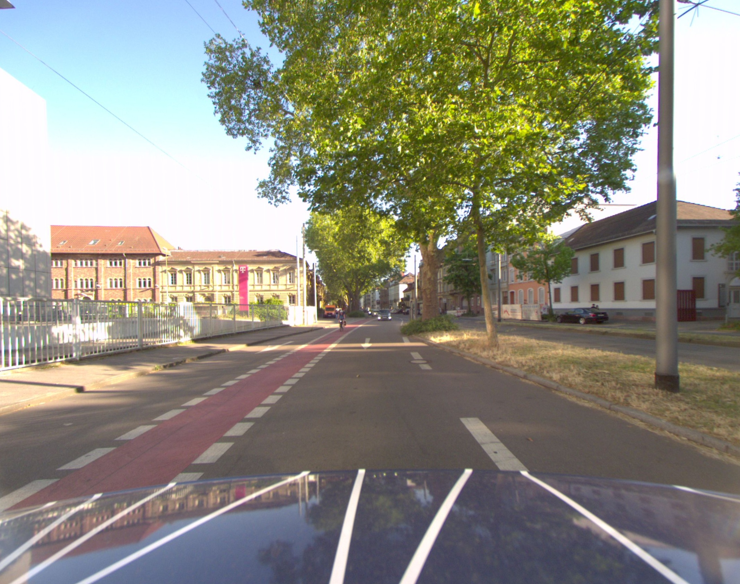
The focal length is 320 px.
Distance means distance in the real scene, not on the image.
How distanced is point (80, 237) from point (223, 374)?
6567 cm

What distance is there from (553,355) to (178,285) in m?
58.2

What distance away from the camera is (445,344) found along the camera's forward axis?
12.4 m

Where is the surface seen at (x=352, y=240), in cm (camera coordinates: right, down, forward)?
(-122, -340, 2159)

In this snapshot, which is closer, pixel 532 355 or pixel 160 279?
pixel 532 355

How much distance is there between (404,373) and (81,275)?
65400 mm

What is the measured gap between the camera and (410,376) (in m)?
7.61

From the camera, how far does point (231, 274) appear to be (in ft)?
177

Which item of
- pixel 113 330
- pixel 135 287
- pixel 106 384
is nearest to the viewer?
pixel 106 384

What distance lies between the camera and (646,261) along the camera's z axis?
94.9 feet

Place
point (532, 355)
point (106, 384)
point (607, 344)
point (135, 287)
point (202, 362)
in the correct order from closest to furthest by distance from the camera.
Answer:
point (106, 384), point (532, 355), point (202, 362), point (607, 344), point (135, 287)

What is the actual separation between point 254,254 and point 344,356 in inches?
1995

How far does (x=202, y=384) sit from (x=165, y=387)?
0.79 meters

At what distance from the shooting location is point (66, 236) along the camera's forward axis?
54.1 metres

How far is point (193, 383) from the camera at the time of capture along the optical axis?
769 centimetres

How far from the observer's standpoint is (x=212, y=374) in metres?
8.73

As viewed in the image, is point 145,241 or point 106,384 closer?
point 106,384

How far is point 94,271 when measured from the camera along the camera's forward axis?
51555 millimetres

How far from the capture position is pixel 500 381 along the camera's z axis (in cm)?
688

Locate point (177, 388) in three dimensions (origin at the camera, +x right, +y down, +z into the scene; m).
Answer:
(-4.52, 2.26, 7.14)

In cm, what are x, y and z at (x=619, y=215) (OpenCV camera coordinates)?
(2834, -861, 3737)

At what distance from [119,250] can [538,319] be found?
208 feet

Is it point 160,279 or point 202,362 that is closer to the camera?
point 202,362
